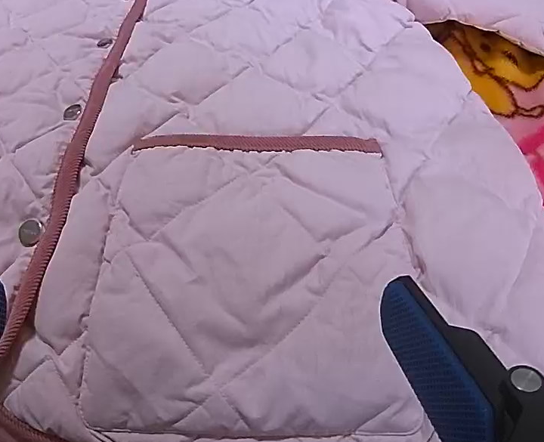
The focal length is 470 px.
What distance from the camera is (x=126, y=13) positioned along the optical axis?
390 mm

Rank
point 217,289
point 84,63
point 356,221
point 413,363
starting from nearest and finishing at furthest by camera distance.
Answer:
point 413,363, point 217,289, point 356,221, point 84,63

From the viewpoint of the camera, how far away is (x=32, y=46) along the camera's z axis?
0.345 m

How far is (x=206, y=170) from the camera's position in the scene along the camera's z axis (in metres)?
0.244

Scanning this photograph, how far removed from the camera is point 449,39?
15.43 inches

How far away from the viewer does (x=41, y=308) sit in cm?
19.9

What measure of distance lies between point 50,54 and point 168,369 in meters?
0.289

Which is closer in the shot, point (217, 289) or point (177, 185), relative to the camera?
point (217, 289)

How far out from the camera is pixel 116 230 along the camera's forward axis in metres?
0.222

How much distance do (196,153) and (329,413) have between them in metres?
0.154

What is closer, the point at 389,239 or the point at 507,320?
the point at 507,320

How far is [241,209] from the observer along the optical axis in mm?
227

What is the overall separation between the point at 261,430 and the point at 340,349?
0.046 metres

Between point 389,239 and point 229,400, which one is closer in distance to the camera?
point 229,400

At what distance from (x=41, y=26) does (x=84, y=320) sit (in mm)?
318

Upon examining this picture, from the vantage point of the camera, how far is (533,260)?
206 mm

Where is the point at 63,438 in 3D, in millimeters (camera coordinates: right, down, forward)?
(-87, 100, 175)

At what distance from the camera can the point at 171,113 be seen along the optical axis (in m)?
0.281

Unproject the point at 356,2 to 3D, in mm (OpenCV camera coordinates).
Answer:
(81, -189, 375)

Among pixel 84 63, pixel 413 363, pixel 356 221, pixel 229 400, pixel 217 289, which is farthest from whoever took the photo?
pixel 84 63

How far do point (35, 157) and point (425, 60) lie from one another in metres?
0.278

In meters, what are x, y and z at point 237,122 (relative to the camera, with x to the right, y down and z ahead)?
(-0.020, -0.059, 0.275)

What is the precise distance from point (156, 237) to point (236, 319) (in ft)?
0.190
